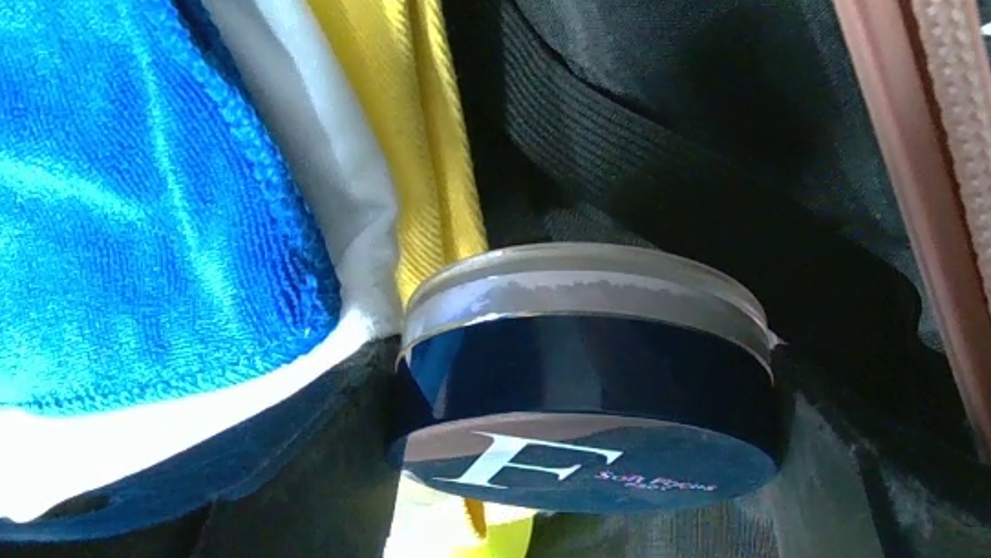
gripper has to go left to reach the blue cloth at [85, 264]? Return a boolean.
True
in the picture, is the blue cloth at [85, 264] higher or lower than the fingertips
Higher
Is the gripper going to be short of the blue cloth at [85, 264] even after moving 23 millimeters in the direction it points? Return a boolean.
False
